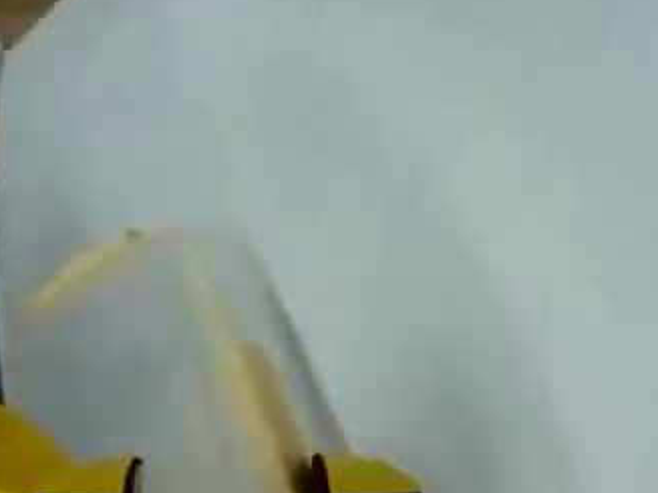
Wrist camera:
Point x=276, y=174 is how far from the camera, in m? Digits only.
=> 0.226
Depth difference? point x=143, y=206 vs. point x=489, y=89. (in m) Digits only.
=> 0.039
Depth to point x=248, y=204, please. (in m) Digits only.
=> 0.225
